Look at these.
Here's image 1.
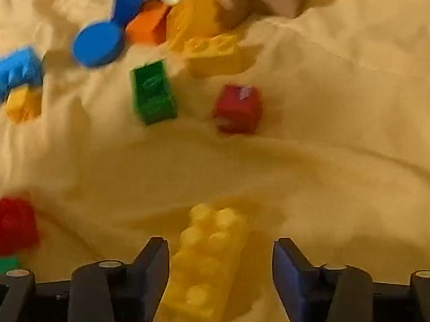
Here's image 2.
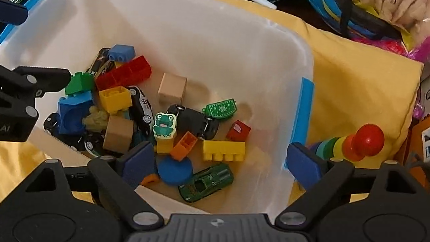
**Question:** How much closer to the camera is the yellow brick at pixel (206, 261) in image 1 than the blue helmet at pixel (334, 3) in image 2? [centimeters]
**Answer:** 19.6 cm

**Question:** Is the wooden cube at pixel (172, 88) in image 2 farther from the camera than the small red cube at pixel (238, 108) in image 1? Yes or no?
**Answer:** Yes

